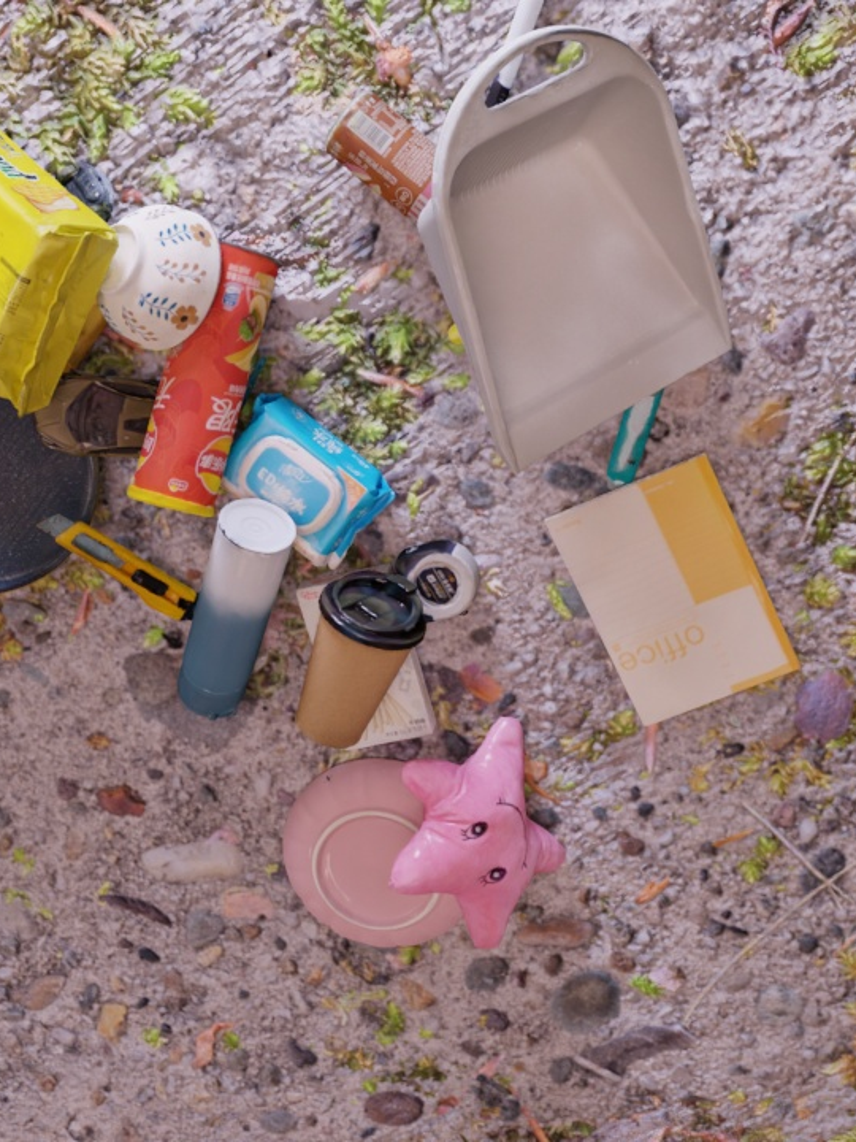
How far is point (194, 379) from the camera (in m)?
1.13
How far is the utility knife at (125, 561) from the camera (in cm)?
124.9
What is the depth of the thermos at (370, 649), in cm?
122.0
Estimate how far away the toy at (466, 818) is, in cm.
126.0
